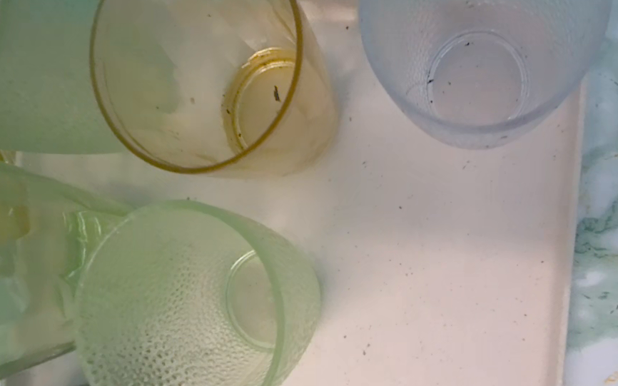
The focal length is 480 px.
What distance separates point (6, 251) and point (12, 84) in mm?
49

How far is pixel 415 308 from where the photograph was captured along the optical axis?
21.2 centimetres

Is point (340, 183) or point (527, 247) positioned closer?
point (527, 247)

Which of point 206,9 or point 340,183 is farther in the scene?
point 340,183

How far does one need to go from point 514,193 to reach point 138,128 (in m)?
0.152

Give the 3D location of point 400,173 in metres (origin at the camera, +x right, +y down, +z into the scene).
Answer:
(0.044, -0.008, 0.221)

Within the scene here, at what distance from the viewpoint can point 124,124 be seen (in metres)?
0.180

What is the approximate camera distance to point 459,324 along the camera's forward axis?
0.205 m

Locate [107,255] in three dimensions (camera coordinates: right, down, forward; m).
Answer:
(-0.065, 0.021, 0.173)

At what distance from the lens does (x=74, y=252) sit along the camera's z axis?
198 millimetres

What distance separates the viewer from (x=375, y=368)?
0.215 metres

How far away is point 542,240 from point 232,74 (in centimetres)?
16.0

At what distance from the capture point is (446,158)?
8.48 inches

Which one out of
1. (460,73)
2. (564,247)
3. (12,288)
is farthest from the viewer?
(460,73)

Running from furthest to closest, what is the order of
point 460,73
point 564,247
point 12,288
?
1. point 460,73
2. point 564,247
3. point 12,288

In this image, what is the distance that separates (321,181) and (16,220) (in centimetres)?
11.7

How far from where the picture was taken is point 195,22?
209 mm

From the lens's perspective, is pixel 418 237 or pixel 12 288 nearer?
pixel 12 288

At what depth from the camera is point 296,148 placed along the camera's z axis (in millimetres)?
190

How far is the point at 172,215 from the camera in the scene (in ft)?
0.558

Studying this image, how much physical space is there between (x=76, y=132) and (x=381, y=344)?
15.1 centimetres

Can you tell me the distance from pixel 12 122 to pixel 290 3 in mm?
102

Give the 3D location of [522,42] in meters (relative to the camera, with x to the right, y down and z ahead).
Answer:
(0.092, -0.060, 0.201)
